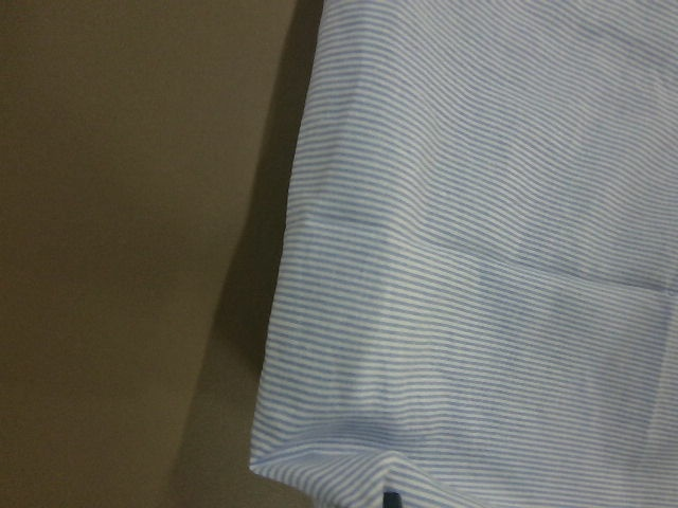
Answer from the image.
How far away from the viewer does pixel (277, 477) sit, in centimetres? Approximately 16.0 cm.
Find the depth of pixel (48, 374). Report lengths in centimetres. Approximately 16.9 cm.
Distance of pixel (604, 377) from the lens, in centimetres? Approximately 22.7 cm.
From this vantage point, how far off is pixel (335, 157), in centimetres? Approximately 17.6 cm.
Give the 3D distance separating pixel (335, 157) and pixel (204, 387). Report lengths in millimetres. Approximately 98 mm.
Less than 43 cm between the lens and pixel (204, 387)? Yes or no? Yes.
